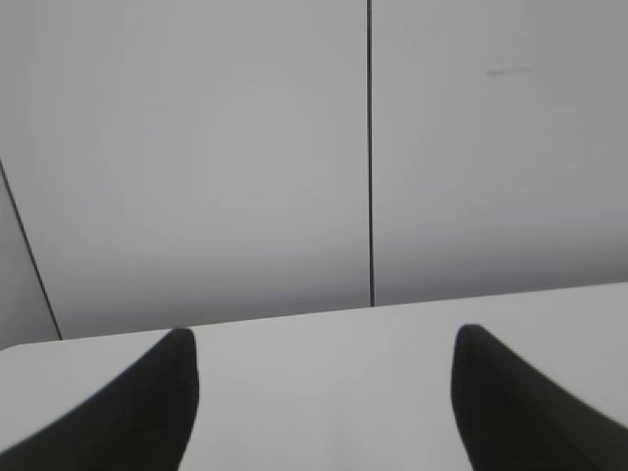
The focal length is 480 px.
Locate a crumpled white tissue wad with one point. no crumpled white tissue wad in this image
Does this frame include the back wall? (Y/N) Y
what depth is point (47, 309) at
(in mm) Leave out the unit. 562
